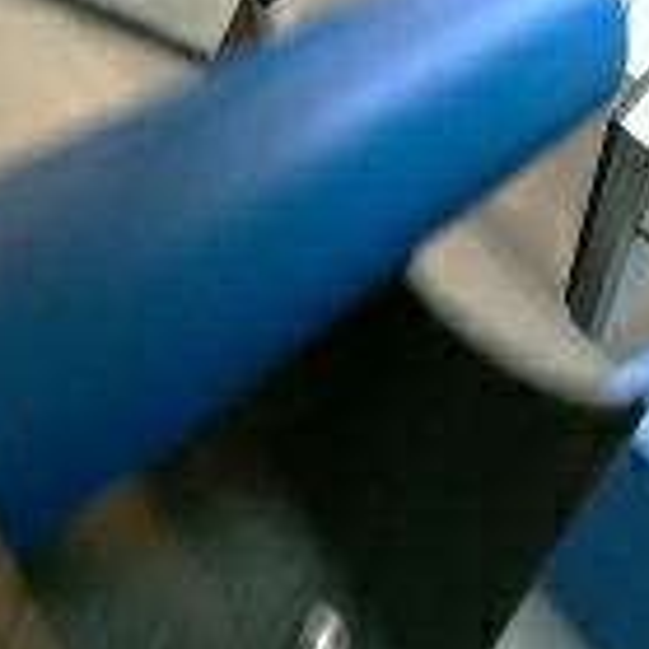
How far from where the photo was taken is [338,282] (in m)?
0.120

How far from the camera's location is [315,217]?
116 mm

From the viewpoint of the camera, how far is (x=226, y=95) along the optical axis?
0.382 ft

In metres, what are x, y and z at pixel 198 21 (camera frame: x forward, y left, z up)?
(0.389, 0.067, 0.122)

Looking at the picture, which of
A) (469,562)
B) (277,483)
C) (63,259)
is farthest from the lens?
(277,483)

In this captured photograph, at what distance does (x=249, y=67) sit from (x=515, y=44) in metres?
0.054

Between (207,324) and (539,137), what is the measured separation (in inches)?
2.99

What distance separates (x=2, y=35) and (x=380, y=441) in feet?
0.626

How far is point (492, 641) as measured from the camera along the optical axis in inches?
5.84

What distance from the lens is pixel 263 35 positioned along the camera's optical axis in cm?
17.7

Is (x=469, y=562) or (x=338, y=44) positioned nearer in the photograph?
(x=338, y=44)

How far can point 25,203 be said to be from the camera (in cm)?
10.1

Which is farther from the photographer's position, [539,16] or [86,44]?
[86,44]

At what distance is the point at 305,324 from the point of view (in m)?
0.120

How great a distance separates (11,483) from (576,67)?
0.120 metres

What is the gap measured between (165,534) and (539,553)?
0.072 meters

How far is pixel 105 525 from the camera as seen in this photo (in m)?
0.135

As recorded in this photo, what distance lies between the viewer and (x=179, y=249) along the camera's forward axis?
0.104 metres

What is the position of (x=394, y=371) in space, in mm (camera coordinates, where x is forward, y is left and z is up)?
(159, -15, -7)

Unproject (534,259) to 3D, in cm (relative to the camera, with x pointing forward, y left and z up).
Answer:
(55.9, -16.5, 3.9)

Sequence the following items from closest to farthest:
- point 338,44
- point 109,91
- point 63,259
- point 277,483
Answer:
point 63,259 → point 338,44 → point 277,483 → point 109,91

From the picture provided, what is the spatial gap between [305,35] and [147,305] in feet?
0.168

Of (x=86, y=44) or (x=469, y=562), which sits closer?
(x=469, y=562)
